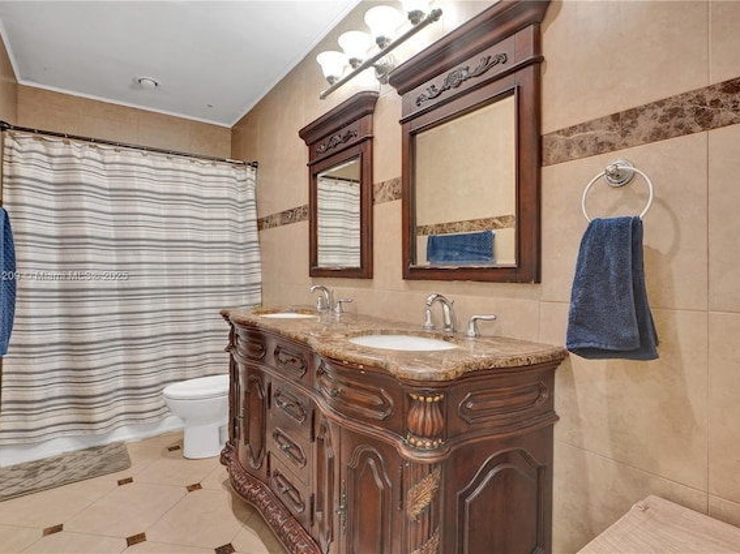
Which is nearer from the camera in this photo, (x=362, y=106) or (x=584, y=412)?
(x=584, y=412)

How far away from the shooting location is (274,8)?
6.69ft

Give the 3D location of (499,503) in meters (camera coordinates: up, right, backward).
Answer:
(-0.60, 0.34, -1.04)

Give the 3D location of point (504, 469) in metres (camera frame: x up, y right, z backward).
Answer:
(-0.51, 0.36, -1.04)

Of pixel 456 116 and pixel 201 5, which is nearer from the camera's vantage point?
pixel 456 116

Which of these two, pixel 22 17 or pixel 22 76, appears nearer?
pixel 22 17

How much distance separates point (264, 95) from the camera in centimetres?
296

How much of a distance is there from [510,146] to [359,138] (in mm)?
851

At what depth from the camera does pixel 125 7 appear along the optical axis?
2050 mm

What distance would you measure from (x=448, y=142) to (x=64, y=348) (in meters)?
2.58

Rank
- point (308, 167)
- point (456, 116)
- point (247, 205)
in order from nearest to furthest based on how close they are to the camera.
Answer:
point (456, 116) < point (308, 167) < point (247, 205)

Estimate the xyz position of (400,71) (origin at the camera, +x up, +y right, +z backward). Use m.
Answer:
(0.84, 0.12, -1.59)

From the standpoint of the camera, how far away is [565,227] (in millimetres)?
1136

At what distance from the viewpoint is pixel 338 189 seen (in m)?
2.13

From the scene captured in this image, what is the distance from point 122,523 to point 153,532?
7.5 inches

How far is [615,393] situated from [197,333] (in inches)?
107

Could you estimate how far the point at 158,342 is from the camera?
2784 mm

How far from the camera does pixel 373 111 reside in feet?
6.12

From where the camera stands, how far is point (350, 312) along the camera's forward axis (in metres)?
2.05

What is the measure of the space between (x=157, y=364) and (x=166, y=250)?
0.80m

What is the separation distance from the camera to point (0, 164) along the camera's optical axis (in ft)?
7.47

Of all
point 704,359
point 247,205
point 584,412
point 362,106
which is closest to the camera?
point 704,359

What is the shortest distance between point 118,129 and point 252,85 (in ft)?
3.84
